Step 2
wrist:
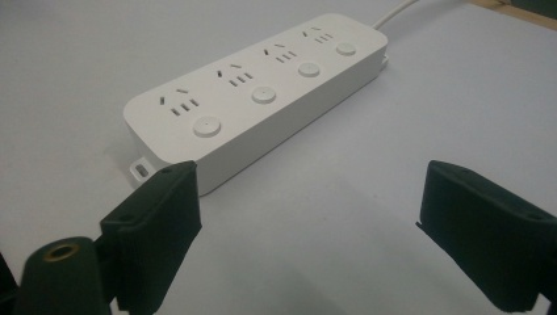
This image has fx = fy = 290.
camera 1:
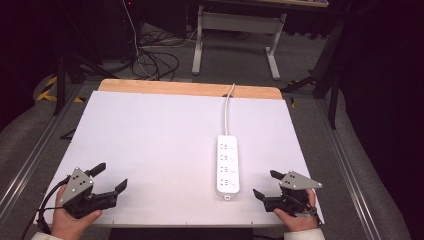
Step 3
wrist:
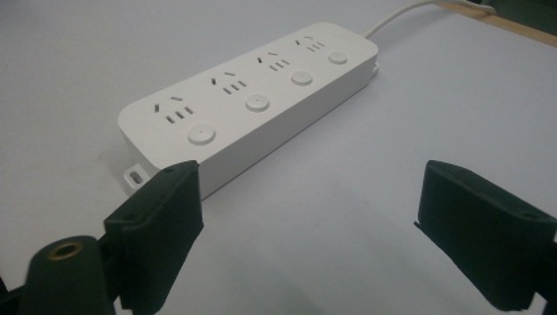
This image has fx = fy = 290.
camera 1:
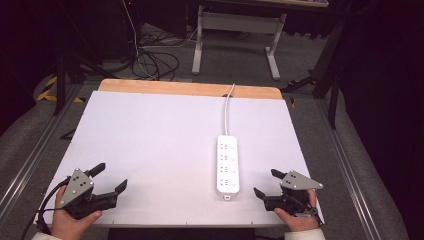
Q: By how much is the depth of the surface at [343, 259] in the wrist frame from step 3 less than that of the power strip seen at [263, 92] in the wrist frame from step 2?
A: 24 millimeters
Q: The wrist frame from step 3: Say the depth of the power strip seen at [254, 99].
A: 182 millimeters
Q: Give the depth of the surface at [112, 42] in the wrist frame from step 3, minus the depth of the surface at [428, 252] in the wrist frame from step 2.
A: 119 millimeters
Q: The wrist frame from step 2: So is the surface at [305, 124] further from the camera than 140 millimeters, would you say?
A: yes
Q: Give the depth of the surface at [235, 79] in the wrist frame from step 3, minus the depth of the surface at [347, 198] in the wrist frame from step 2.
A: 26 millimeters
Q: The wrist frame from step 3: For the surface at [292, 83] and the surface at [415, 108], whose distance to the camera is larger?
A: the surface at [415, 108]
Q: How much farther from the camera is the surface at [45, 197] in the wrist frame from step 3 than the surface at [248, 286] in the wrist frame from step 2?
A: 26 millimeters
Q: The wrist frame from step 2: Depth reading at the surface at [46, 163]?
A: 175 millimeters
